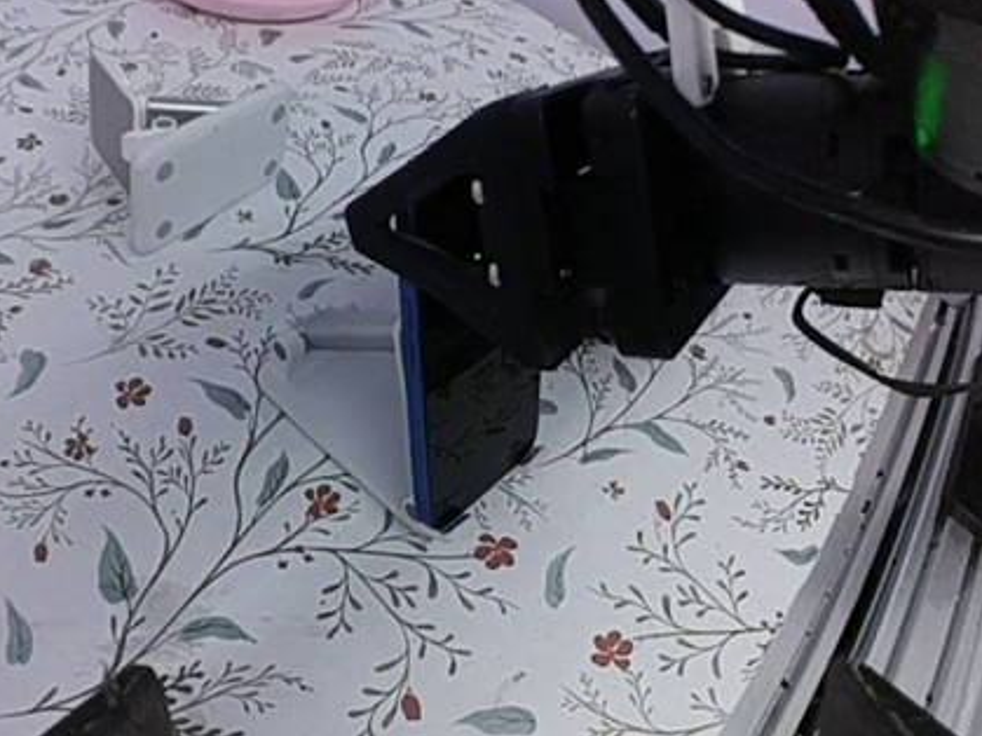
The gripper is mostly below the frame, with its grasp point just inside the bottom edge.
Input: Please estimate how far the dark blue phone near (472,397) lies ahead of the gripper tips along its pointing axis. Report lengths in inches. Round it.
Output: roughly 7 inches
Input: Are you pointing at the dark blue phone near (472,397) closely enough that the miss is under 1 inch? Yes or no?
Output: no
